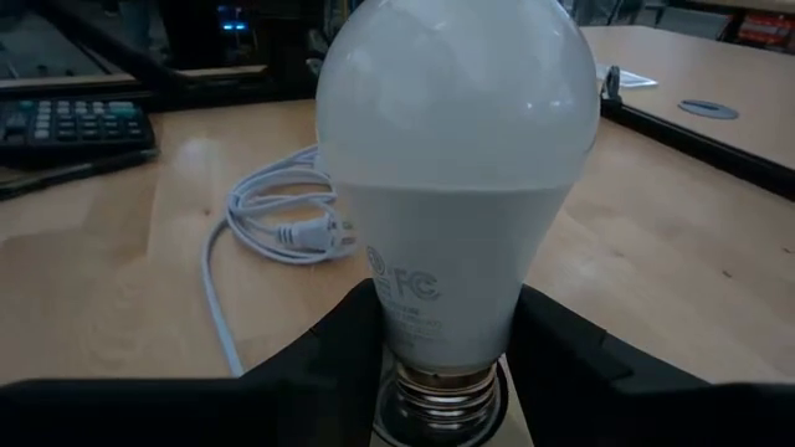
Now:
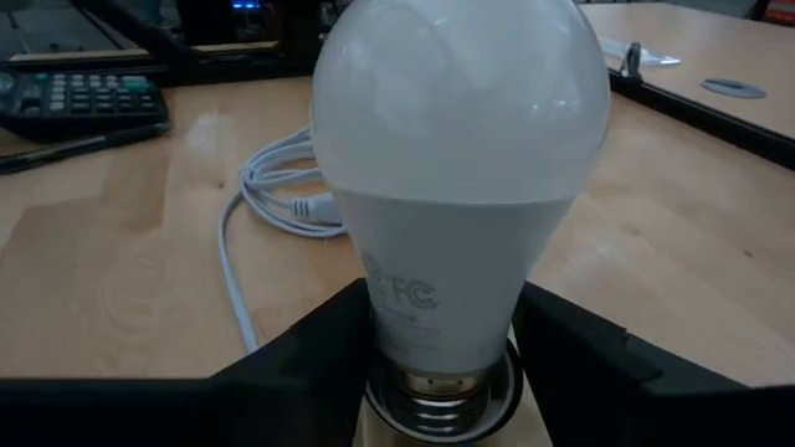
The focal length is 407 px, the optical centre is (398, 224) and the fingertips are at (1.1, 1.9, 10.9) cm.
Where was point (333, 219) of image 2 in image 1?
[318, 245]
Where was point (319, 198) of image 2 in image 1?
[304, 224]
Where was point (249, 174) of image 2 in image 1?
[234, 200]
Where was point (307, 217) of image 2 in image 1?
[291, 244]
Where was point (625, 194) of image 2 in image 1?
[609, 216]
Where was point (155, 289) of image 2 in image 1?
[139, 319]
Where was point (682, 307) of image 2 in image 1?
[664, 328]
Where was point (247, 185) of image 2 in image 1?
[232, 212]
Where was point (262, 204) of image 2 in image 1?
[247, 231]
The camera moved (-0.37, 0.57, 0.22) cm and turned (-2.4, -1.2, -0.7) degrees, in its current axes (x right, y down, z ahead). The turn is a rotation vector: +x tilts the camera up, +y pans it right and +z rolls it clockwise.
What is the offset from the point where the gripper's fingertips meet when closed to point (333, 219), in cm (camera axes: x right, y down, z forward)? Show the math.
Match in image 1: (318, 245)
Lens distortion: small
Corrected for the turn = (318, 245) rotated by (2.4, 1.2, 0.7) degrees = (327, 227)
Disparity in y = 227 - 219 = 8 px, too small to triangulate
Depth by eye ≈ 26.1 cm
Right of the camera = (x - centre x) × depth / focal length = (333 - 398) × 26.1 / 407 = -4.2 cm
Down from the camera = (y - centre y) × depth / focal length = (219 - 224) × 26.1 / 407 = -0.3 cm
Offset = (right, down, depth) - fingertips = (-4.2, -0.3, 26.1) - (1.1, 1.9, 10.9) = (-5.3, -2.2, 15.2) cm
Between the fingers? no
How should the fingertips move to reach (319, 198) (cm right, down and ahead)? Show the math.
Match in image 1: (304, 224)
Lens distortion: small
Corrected for the turn = (304, 224) rotated by (2.4, 1.2, 0.7) degrees = (313, 206)
Disparity in y = 206 - 198 = 8 px, too small to triangulate
Depth by eye ≈ 26.2 cm
Right of the camera = (x - centre x) × depth / focal length = (319 - 398) × 26.2 / 407 = -5.1 cm
Down from the camera = (y - centre y) × depth / focal length = (198 - 224) × 26.2 / 407 = -1.7 cm
Offset = (right, down, depth) - fingertips = (-5.1, -1.7, 26.2) - (1.1, 1.9, 10.9) = (-6.2, -3.6, 15.3) cm
Between the fingers? no
